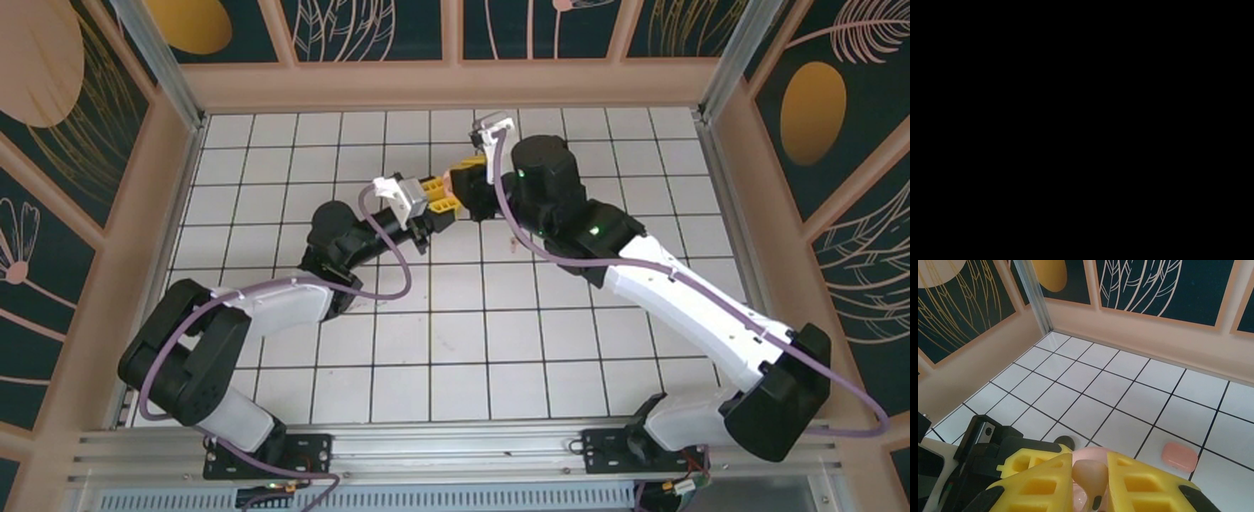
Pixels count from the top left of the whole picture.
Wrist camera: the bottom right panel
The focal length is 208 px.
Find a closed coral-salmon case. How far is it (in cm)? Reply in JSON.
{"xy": [1180, 457], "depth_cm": 37.5}
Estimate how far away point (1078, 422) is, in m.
0.492
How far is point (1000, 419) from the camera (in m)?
0.545
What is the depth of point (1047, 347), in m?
0.728
